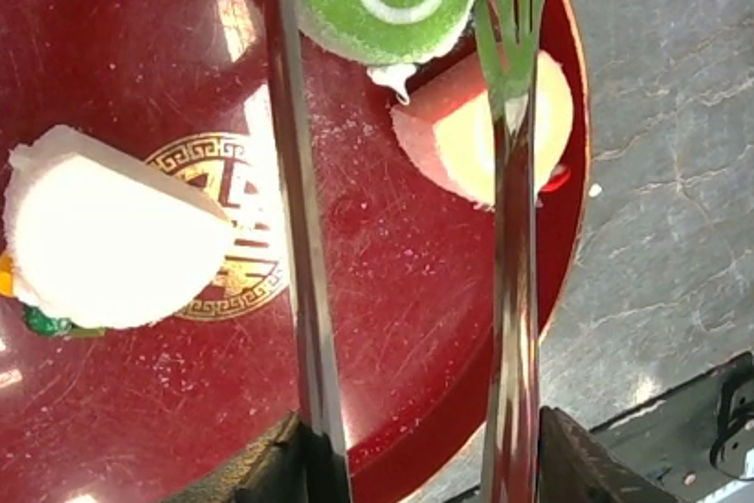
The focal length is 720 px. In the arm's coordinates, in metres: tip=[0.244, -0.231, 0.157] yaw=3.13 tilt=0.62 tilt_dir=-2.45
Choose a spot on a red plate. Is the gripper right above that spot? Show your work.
Red plate: at (0, 17)
Going straight down, the gripper lands at: (235, 227)
Gap right in the picture ≈ -0.059 m
Gap up in the picture ≈ 0.073 m
Picture right, in the arm's axes = (cos(yaw), sin(yaw)) = (cos(3.13), sin(3.13)) = (-1.000, 0.012)
Picture up, in the arm's axes = (-sin(yaw), cos(yaw)) = (-0.012, -1.000)
Move = gap right × picture right + gap up × picture up = -0.059 × (-1.000, 0.012) + 0.073 × (-0.012, -1.000) = (0.058, -0.074) m
New position = tip + move = (0.244, -0.231) + (0.058, -0.074) = (0.302, -0.305) m
Length of the move = √(0.058² + (-0.074)²) = 0.094 m
Lined up (within 0.02 m)? 0.094 ≥ 0.02, so no
